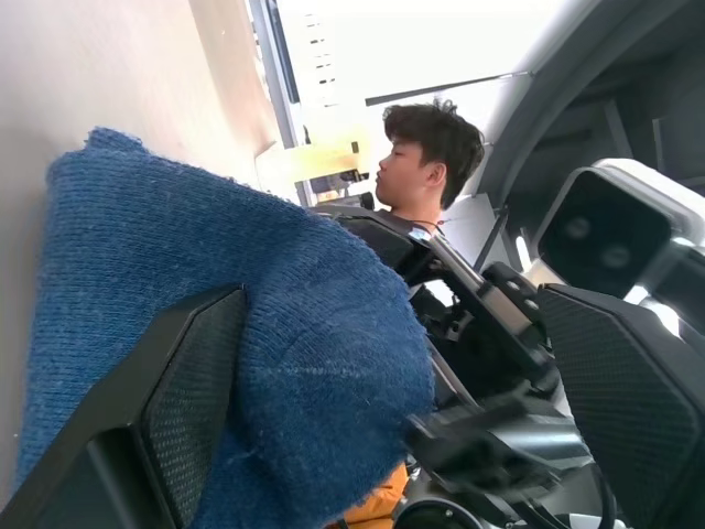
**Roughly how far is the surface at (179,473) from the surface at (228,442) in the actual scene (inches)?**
Somewhere around 1.2 inches.

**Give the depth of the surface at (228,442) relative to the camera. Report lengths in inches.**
3.7 inches from the camera.

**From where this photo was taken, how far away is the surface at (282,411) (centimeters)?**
I'd estimate 9.3 centimeters.

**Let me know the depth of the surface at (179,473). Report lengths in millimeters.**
Somewhere near 65 millimeters.

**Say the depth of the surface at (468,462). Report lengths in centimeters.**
About 9.8 centimeters from the camera.

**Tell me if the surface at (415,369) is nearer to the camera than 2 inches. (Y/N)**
N

